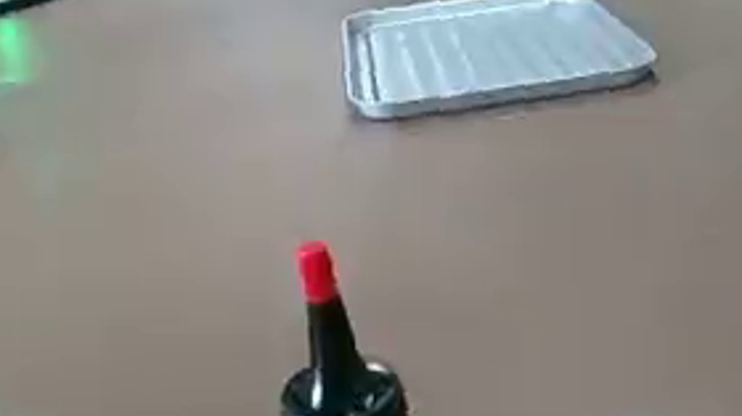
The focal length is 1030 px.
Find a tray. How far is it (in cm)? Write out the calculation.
Pixel: (536, 43)
Edges: (347, 70), (633, 29)
Apparent span = sqrt((633 - 347)^2 + (70 - 29)^2) = 289 px
Actual span ≈ 20.2 cm
Depth = focal length * actual span / apparent span = 1030 * 20.2 / 289 = 72.0 cm
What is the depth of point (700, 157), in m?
0.52
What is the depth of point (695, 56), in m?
0.68
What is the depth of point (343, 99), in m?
0.69
